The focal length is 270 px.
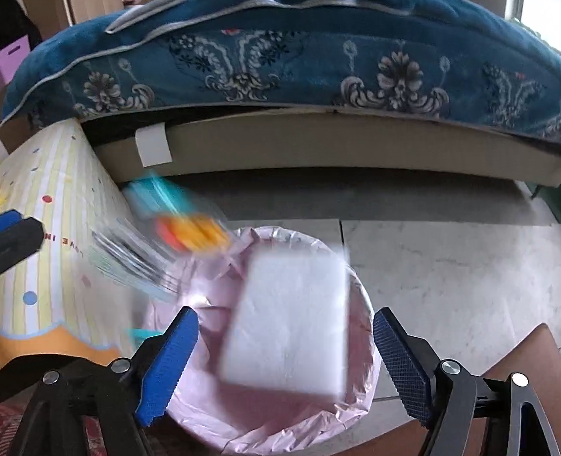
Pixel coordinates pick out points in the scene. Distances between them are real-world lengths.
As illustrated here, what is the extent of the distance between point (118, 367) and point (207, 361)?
30.9 cm

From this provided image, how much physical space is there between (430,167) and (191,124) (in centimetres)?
58.6

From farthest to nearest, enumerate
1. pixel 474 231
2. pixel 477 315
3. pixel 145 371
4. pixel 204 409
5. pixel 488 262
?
pixel 474 231 → pixel 488 262 → pixel 477 315 → pixel 204 409 → pixel 145 371

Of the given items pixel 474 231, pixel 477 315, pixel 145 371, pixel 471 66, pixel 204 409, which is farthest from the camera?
pixel 474 231

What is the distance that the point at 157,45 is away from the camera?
35.8 cm

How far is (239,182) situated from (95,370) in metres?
0.761

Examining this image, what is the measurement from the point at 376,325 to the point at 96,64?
23.70 inches

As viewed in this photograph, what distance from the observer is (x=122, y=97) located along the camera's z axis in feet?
1.434

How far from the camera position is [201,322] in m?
0.359

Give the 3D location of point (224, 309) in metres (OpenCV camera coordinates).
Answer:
(-0.084, 0.119, 0.381)

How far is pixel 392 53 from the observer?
36.8 centimetres

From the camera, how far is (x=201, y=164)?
2.011ft

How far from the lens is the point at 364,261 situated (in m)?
0.613

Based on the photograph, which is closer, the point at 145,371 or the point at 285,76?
the point at 145,371

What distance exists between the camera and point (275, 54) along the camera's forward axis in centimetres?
39.2

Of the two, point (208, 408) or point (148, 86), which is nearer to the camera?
point (208, 408)

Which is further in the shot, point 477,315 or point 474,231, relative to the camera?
point 474,231

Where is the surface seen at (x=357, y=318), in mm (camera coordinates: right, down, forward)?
(84, 98, 276)

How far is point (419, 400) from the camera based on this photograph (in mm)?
62

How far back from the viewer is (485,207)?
2.309 feet

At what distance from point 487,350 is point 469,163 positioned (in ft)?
1.567

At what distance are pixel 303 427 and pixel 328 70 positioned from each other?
50.8 cm

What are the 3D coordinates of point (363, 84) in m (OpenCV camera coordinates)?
(0.148, -0.262, 0.421)
